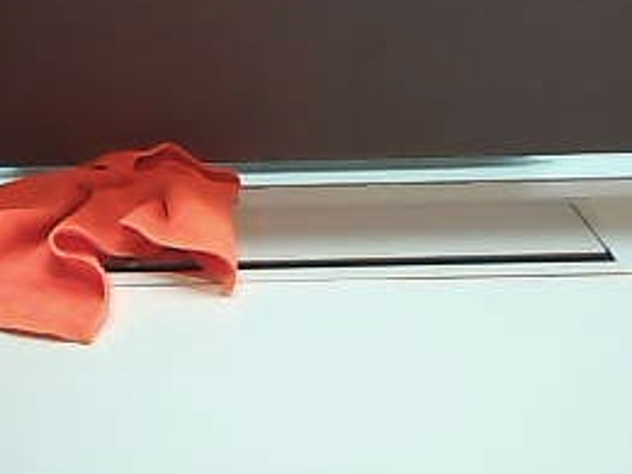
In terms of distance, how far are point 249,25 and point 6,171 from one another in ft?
0.61

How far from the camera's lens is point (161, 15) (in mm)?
672

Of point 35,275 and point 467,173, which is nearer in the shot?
point 35,275

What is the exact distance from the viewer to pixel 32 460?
17.45 inches

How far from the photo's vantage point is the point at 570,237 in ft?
2.14

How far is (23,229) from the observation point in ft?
2.03

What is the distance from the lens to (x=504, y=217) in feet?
2.24

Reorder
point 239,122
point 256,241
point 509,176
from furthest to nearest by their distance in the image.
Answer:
point 509,176, point 239,122, point 256,241

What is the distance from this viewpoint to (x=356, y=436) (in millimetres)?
459

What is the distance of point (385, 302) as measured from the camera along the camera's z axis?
57.4 cm

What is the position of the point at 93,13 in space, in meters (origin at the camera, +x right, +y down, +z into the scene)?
(-0.136, -0.137, 0.669)

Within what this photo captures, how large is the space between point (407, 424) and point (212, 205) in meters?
0.22

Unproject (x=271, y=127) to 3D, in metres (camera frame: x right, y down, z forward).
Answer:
(-0.029, -0.071, 0.708)

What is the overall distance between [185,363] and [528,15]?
0.32m

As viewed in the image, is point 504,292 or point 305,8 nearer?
point 504,292

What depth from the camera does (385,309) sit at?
0.56 metres

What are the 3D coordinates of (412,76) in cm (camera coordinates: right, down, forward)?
(6.1, -10.2, 69.8)

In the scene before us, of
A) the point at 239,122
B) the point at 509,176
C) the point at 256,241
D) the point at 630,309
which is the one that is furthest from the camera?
the point at 509,176

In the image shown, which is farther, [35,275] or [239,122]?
[239,122]

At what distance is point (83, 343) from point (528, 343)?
215 mm

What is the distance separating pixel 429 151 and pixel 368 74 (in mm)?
68

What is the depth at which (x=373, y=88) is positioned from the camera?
70.0 cm

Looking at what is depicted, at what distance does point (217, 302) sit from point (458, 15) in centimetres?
24.5
